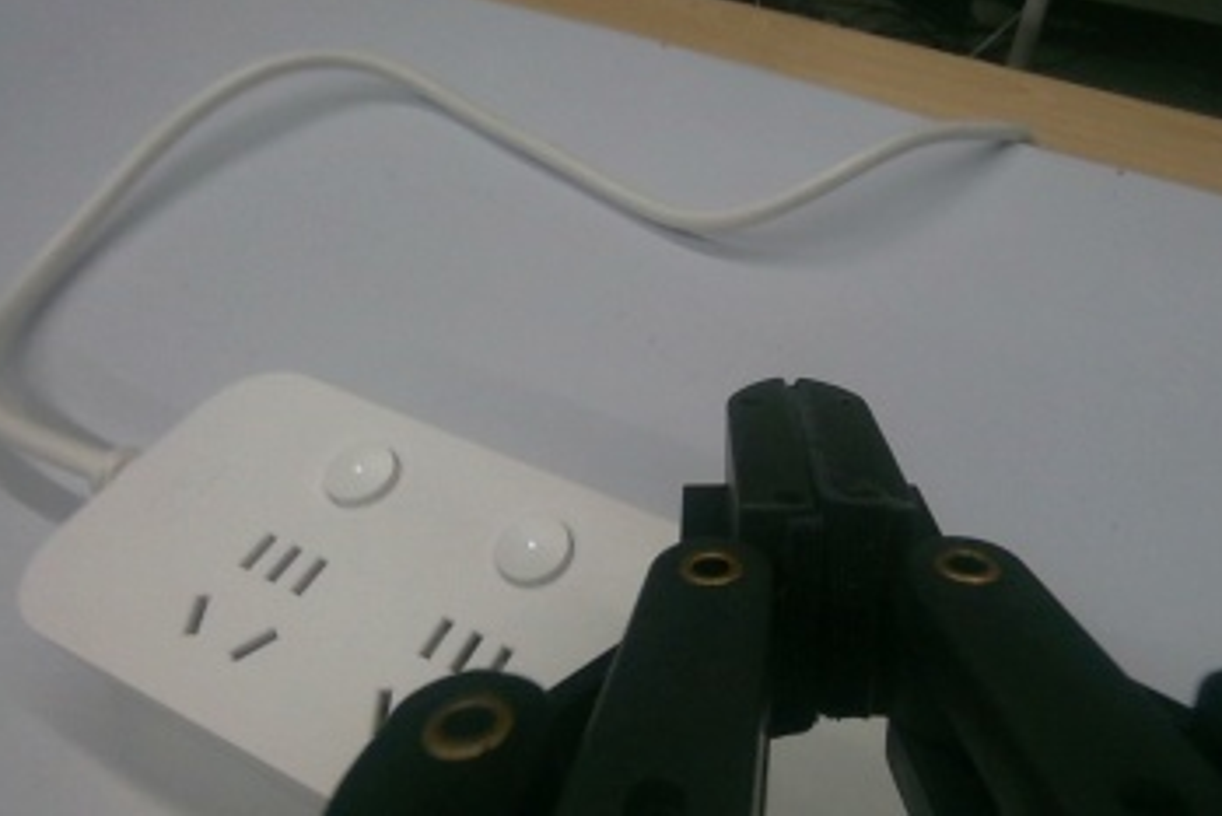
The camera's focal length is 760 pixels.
How wide do my fingers need to spread to hold the white power strip at column 323, row 558? No need to be exact. 3 inches
